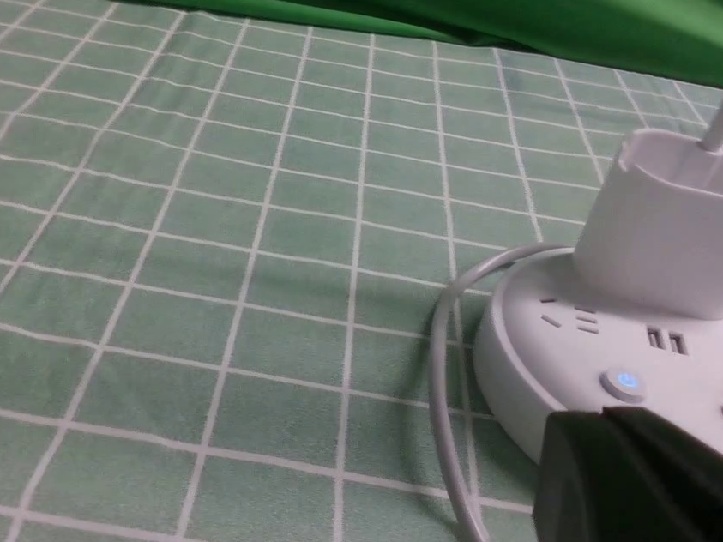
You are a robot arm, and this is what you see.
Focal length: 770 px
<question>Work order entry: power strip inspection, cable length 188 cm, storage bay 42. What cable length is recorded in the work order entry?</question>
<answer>188 cm</answer>
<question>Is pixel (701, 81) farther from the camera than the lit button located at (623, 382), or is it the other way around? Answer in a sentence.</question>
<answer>Seen from the camera, of pixel (701, 81) and the lit button located at (623, 382) the further one is pixel (701, 81).</answer>
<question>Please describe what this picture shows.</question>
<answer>The picture shows a pale, rounded device with power-style sockets, a button and a grey cable, resting on a green cloth with a white grid pattern, with a dark object at the lower edge.</answer>
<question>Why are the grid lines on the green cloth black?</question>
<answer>The grid lines on the green cloth are white rather than black.</answer>
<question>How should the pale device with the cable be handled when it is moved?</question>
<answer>It should be held by its rigid body and moved gently, without pulling on the cable.</answer>
